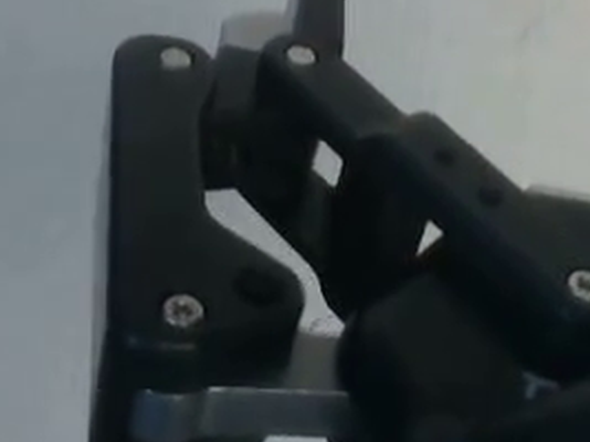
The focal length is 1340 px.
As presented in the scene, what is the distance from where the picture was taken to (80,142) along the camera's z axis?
0.530 m

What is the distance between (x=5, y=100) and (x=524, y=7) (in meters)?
0.198

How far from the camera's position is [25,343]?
0.605 m

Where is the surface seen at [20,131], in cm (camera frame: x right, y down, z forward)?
(-10.5, -3.5, 52.8)

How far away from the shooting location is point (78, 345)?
23.81 inches

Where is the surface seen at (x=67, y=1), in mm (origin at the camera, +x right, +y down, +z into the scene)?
(-81, -79, 488)

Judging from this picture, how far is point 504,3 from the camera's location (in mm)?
479

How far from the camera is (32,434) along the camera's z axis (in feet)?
2.117

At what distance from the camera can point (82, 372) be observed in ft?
2.023

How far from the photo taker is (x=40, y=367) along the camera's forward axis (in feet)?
2.019

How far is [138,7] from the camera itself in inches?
19.23

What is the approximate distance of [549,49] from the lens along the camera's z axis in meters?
0.491

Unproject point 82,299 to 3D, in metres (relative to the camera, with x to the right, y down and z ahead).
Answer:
(-0.090, 0.034, 0.586)
